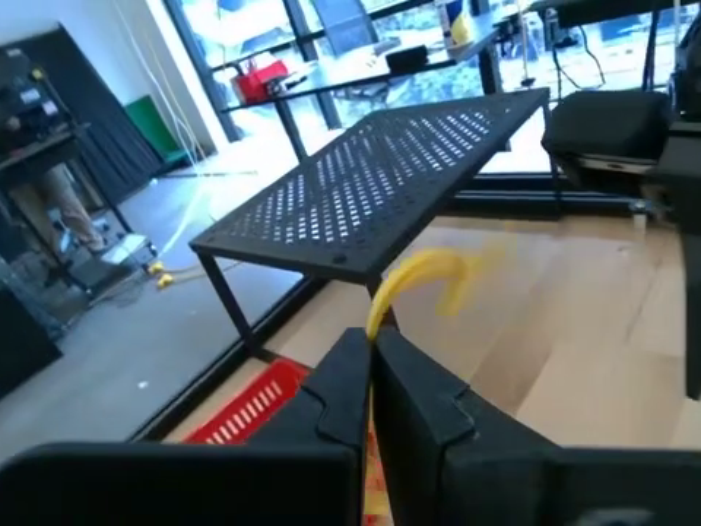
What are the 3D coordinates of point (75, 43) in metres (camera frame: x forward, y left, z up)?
(4.104, 2.486, 1.983)

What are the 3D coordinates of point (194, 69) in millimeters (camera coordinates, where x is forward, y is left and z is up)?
(4659, 1566, 1941)

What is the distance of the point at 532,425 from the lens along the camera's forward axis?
1.152ft

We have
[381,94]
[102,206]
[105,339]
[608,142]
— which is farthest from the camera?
[102,206]

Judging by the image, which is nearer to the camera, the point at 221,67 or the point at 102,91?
the point at 102,91

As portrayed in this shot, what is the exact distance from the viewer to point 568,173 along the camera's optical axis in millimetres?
219

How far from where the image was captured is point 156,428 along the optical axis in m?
0.456

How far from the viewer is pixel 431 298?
0.514 meters

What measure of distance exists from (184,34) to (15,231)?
259.4 cm

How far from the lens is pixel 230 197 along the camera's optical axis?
3.774 m

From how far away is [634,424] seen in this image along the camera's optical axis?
1.077 ft

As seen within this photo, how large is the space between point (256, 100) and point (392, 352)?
105.76 inches

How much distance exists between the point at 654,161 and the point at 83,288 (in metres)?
3.402

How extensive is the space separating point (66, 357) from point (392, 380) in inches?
113.07

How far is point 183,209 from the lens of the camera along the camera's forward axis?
3.919 metres

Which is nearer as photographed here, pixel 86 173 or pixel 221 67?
pixel 86 173

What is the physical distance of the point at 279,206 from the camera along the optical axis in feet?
1.491
